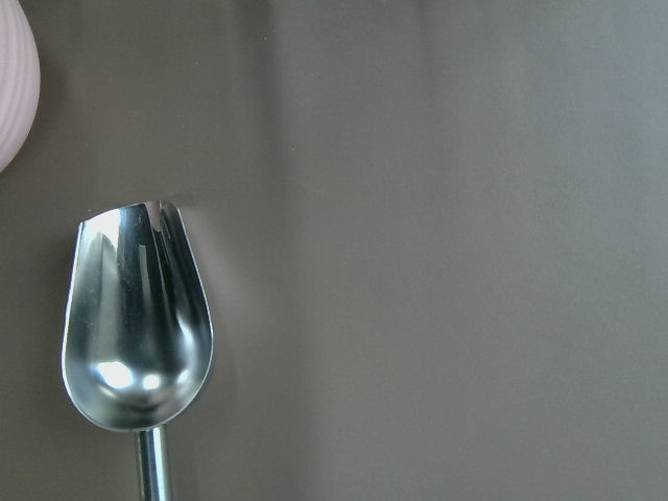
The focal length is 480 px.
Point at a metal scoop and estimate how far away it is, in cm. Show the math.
Location: (138, 343)
Endpoints: (64, 342), (211, 356)
Apparent size = √((211 − 64)² + (356 − 342)²) = 148 px
Real size ≈ 9.6 cm
Depth = focal length × real size / apparent size = 480 × 9.6 / 148 = 31.1 cm
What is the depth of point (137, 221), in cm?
32.6
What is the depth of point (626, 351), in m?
0.320
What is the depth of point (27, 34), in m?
0.292
